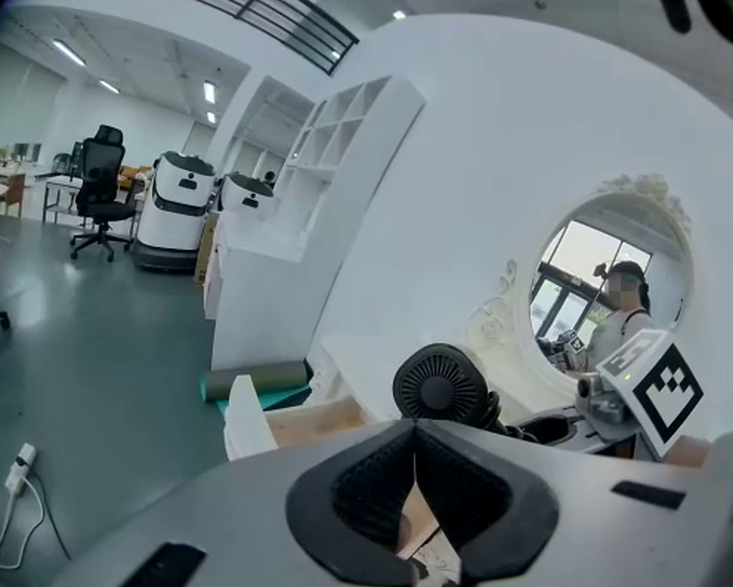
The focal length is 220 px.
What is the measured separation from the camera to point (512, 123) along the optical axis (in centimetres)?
66.7

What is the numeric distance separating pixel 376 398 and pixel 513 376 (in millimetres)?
428

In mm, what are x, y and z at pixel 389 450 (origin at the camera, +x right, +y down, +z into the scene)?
(8, 66, 81)

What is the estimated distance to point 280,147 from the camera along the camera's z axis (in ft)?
17.593

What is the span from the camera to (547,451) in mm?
53

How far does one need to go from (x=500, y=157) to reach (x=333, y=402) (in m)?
0.981

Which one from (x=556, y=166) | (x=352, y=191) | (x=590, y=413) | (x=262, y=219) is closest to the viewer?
(x=590, y=413)

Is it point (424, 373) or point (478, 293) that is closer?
point (424, 373)

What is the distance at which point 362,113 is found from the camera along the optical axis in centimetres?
109.5

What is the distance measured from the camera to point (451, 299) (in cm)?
75.9

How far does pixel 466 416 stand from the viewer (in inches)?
5.20

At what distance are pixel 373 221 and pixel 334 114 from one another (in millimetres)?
946

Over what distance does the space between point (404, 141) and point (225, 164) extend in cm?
662.9

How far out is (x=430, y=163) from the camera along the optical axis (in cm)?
95.8

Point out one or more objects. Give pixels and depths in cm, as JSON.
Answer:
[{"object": "drawer", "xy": [309, 423], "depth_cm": 41.5}]

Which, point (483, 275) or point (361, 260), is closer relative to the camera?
point (483, 275)

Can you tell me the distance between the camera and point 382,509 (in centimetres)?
7.1

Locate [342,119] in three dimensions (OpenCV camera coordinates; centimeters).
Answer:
(-18.2, -105.8, 120.6)
